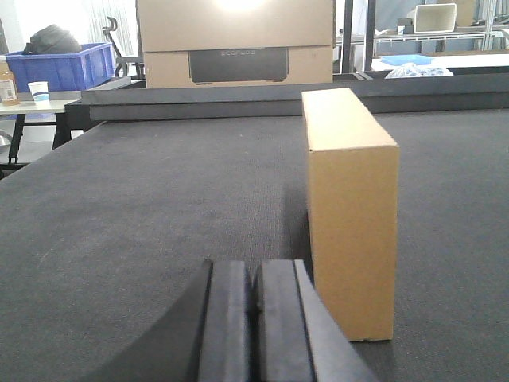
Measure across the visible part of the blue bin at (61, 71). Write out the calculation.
True size ≈ 14.1 cm
Edge pixels: (60, 54), (64, 90)
Size in pixels = √((64 - 60)² + (90 - 54)²) = 36 px
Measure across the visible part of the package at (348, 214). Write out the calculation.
True size ≈ 5.4 cm
Edge pixels: (309, 216), (396, 212)
Size in pixels = √((396 - 309)² + (216 - 212)²) = 87 px
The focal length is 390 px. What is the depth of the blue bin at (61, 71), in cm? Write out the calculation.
Depth = focal length × true size / size in pixels = 390 × 14.1 / 36 = 152.8 cm
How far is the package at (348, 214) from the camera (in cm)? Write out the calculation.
Depth = focal length × true size / size in pixels = 390 × 5.4 / 87 = 24.2 cm
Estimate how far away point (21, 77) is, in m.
1.58
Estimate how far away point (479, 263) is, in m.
0.36
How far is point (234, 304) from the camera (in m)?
0.09
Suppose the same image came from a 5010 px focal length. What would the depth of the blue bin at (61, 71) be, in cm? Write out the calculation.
Depth = focal length × true size / size in pixels = 5010 × 14.1 / 36 = 1962.2 cm
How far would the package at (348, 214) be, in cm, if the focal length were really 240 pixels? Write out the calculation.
Depth = focal length × true size / size in pixels = 240 × 5.4 / 87 = 14.9 cm
